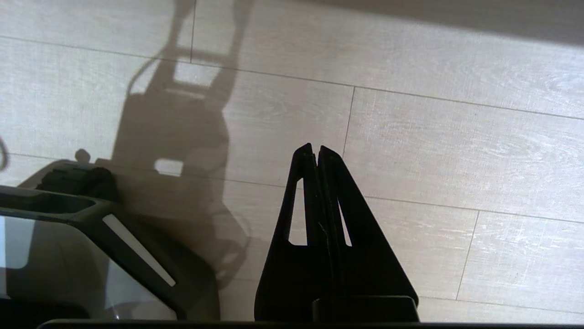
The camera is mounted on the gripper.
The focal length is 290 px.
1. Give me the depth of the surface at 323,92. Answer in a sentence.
The distance from the camera to the surface at 323,92 is 51.4 centimeters.
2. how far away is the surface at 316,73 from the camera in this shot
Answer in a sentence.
The estimated depth of the surface at 316,73 from the camera is 50.8 centimeters.
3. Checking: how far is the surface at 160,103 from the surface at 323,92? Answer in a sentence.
In the real scene, the surface at 160,103 and the surface at 323,92 are separated by 28.6 centimeters, point to point.
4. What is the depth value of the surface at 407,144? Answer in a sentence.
The distance between the lens and the surface at 407,144 is 53.3 centimeters.
